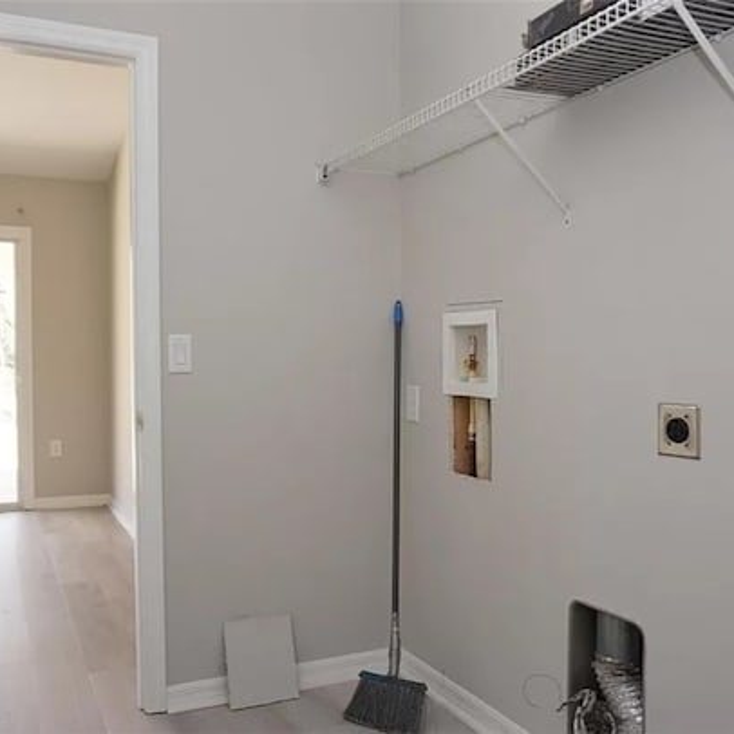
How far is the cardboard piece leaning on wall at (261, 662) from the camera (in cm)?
250.8
